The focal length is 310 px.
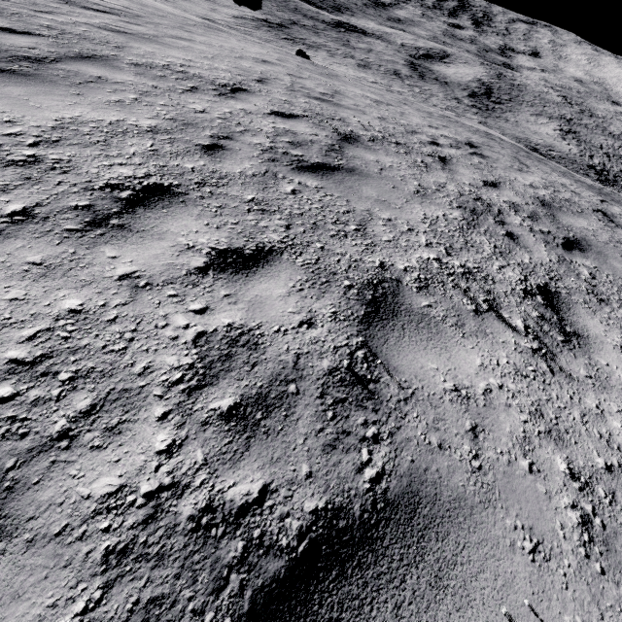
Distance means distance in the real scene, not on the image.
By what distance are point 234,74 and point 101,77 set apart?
2880 mm

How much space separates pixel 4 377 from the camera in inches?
55.1

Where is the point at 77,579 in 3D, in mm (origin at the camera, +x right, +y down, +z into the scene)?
(-788, 906, 1049)

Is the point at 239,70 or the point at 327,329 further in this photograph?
the point at 239,70

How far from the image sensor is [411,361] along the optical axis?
2.16m

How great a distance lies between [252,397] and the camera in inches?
65.3

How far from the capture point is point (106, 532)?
1.15 meters

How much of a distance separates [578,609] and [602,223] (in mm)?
7566

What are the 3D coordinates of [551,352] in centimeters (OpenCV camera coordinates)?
(208, 36, 269)

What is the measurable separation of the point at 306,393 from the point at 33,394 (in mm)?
1274

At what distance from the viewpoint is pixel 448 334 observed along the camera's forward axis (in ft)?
8.10

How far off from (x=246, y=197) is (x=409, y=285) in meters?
1.78

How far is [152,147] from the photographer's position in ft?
10.7

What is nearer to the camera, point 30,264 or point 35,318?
point 35,318

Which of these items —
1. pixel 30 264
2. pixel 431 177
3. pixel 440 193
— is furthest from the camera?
pixel 431 177

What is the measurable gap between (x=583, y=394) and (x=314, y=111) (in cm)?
612

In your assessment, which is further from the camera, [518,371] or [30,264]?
[518,371]

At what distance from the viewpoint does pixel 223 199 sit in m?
2.92

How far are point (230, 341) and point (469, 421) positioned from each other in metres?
1.56

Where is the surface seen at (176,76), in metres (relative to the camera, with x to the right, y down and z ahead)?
(-2.24, -3.90, 5.17)

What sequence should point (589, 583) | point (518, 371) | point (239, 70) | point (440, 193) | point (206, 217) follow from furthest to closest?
point (239, 70), point (440, 193), point (206, 217), point (518, 371), point (589, 583)

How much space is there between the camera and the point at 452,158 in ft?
21.5

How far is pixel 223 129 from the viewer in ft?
13.4
